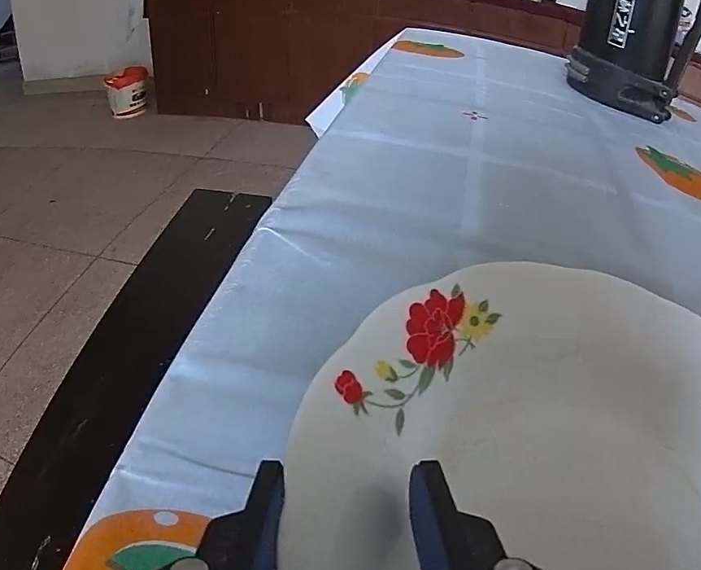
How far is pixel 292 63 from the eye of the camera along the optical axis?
87.50 inches

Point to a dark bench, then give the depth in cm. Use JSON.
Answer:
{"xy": [80, 438], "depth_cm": 48.8}

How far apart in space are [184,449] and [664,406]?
0.536 ft

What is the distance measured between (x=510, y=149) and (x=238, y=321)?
23.5 cm

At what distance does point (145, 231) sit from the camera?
5.582 feet

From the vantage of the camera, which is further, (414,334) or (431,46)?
(431,46)

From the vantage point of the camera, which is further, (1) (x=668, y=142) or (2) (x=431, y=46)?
(2) (x=431, y=46)

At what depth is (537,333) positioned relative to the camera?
163 millimetres

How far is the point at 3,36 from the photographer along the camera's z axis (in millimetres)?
4030

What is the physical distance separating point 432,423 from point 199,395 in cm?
7.7

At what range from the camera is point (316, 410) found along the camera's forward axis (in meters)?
0.12

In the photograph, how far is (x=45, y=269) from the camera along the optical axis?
1516mm

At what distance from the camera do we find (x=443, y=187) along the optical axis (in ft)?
0.90

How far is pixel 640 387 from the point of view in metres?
0.15

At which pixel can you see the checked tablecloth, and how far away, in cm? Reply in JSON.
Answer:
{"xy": [463, 194], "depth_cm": 27.1}

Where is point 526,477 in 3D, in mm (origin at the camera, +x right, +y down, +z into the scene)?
(54, 57, 136)

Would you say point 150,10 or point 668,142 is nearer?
point 668,142

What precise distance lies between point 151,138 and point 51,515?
89.19 inches

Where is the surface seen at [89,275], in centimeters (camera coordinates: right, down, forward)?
(-86.6, -5.1, 150.6)
